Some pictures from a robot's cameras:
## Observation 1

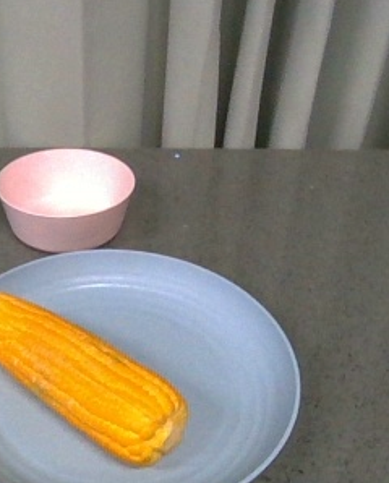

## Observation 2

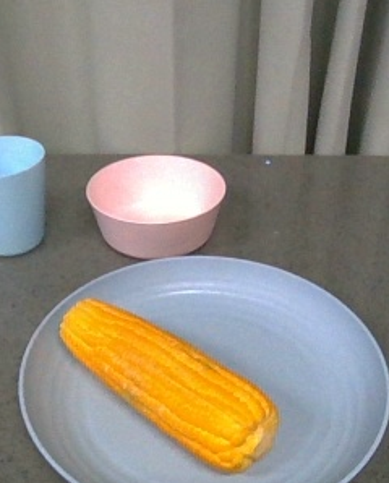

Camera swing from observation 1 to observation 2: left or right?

Left.

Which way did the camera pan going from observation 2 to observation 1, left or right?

Right.

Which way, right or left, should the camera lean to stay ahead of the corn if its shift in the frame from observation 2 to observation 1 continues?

Left.

